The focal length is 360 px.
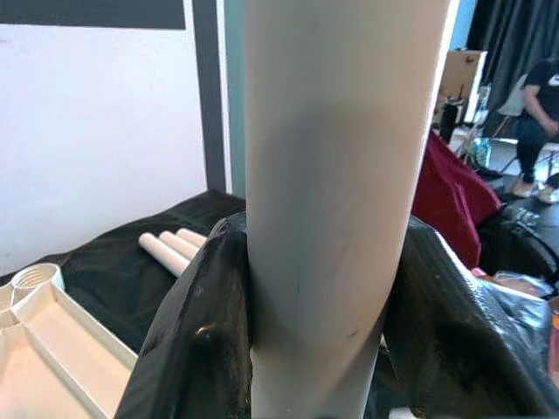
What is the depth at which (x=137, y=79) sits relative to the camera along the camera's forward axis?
68.0 centimetres

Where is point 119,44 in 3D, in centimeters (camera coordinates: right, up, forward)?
(-30.2, 29.9, 63.1)

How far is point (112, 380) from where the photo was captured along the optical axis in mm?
341

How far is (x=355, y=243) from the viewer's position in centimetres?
6.0

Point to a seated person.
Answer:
(538, 97)

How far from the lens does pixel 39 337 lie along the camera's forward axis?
389 mm

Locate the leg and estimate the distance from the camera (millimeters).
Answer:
[333, 175], 57 millimeters

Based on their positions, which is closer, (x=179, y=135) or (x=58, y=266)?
(x=58, y=266)

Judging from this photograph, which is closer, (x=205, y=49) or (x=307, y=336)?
(x=307, y=336)

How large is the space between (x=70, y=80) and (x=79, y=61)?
0.120ft

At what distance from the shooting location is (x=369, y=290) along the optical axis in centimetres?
6.6

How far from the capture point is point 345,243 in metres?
0.060

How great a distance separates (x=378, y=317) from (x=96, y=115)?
0.690 m

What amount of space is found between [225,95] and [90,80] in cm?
35.9

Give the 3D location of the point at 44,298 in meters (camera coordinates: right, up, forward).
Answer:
(-0.307, -0.112, 0.441)

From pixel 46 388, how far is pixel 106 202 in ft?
1.352

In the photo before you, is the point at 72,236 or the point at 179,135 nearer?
the point at 72,236

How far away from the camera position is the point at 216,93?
0.873 metres

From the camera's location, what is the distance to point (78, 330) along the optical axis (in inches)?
15.95
